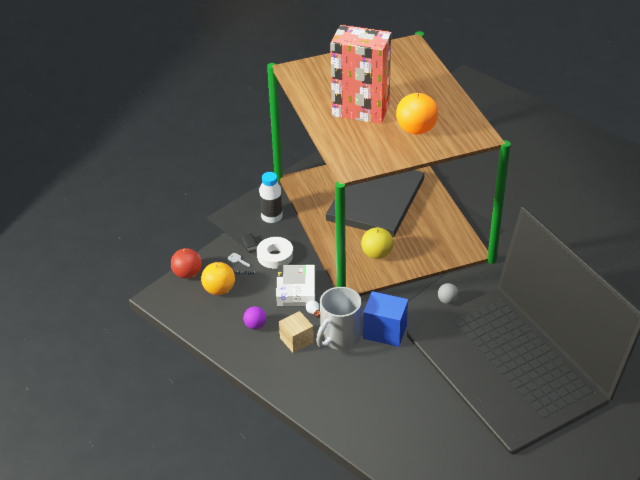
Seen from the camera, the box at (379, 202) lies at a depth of 2.27 meters.
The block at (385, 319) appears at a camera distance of 1.98 meters.
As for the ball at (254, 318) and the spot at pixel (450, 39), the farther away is the spot at pixel (450, 39).
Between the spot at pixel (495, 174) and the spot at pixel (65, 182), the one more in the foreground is the spot at pixel (495, 174).
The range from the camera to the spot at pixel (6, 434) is 2.71 meters.
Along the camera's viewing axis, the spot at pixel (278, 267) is 2.14 meters out.
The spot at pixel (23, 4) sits 4.23 meters from the camera.
